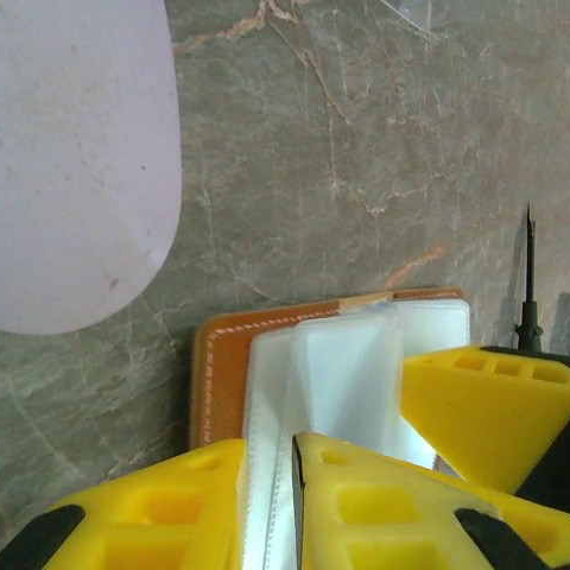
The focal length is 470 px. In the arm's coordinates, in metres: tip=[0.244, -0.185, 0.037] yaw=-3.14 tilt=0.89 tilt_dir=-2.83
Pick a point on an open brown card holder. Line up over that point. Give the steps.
Open brown card holder: at (216, 379)
Where the gripper would land: (202, 425)
Gap right in the picture ≈ 0.005 m
Gap up in the picture ≈ 0.010 m
Picture right, in the arm's axes = (cos(yaw), sin(yaw)) = (cos(-3.14), sin(-3.14)) = (-1.000, -0.002)
Picture up, in the arm's axes = (-sin(yaw), cos(yaw)) = (0.002, -1.000)
Move = gap right * picture right + gap up * picture up = 0.005 * (-1.000, -0.002) + 0.010 * (0.002, -1.000) = (-0.005, -0.010) m
New position = tip + move = (0.244, -0.185) + (-0.005, -0.010) = (0.239, -0.195) m
Distance to move = sqrt((-0.005)^2 + (-0.010)^2) = 0.011 m
Lined up to begin with (within 0.02 m)? 0.011 < 0.02, so yes
